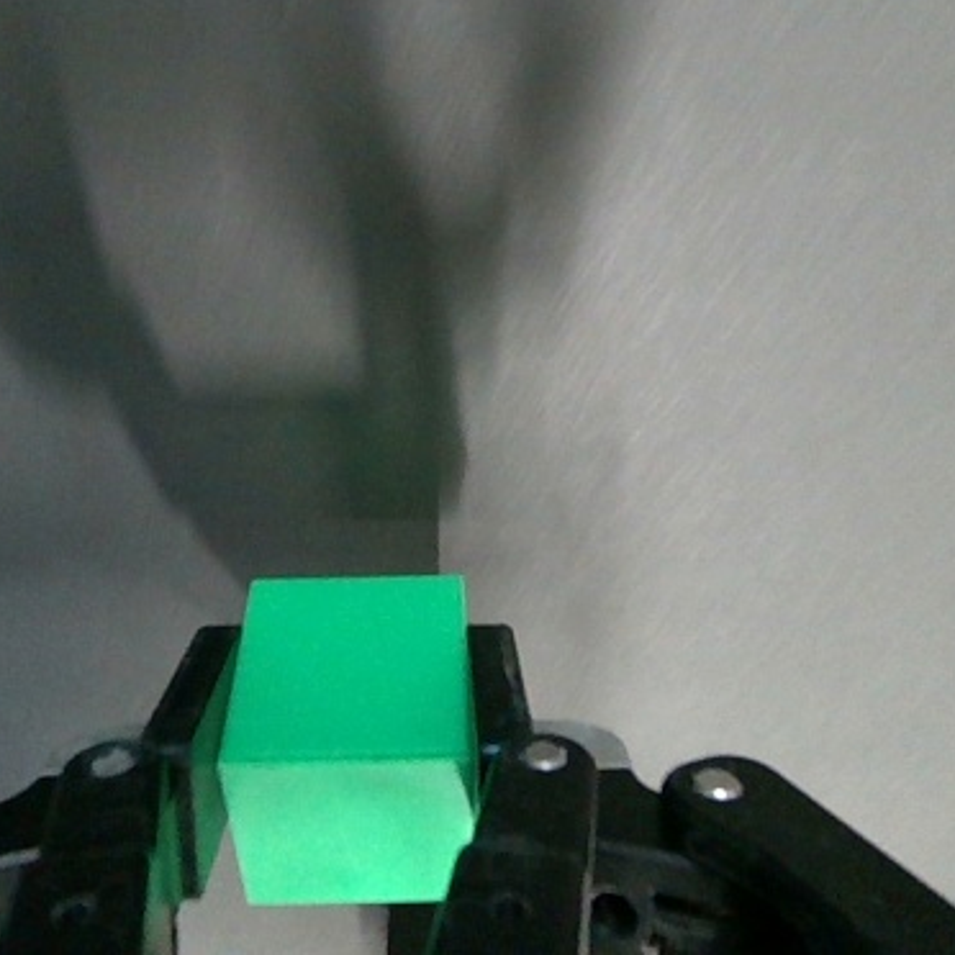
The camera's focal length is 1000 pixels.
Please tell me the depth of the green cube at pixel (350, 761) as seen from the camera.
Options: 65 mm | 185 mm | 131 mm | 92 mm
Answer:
131 mm
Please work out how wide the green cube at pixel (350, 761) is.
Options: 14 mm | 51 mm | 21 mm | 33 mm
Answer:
33 mm
